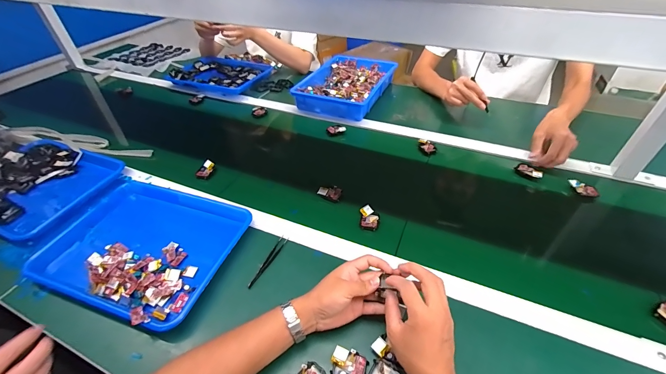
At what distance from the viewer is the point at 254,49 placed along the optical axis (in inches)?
48.78

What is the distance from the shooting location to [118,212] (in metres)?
0.626

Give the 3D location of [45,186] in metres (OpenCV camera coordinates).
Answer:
(-0.670, -0.001, 0.703)

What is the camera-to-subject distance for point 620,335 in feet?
1.426

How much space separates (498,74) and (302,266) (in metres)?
0.878

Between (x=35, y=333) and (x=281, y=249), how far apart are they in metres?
0.343

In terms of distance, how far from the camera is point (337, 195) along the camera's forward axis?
0.648m

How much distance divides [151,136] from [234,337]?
1077mm

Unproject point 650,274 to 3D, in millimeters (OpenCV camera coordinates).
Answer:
(696, 192, 662)

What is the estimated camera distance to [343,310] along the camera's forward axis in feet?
1.413

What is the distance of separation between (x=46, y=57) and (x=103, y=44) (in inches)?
11.58

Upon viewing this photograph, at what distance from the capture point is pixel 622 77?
1.994 metres

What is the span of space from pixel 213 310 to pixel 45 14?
1.176m

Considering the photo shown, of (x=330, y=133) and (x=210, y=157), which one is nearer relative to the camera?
(x=330, y=133)

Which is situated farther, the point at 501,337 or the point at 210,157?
the point at 210,157

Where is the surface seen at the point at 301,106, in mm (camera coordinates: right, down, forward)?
(-97, -247, 919)

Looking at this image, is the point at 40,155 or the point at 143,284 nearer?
the point at 143,284

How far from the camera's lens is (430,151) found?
75.9 centimetres

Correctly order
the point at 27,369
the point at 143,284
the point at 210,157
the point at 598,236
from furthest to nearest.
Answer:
the point at 210,157 → the point at 598,236 → the point at 143,284 → the point at 27,369

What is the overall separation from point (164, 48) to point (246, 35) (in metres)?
0.570

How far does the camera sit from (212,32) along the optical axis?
1.016 meters

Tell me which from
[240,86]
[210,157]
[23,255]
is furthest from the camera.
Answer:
[210,157]

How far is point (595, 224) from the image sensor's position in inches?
28.79
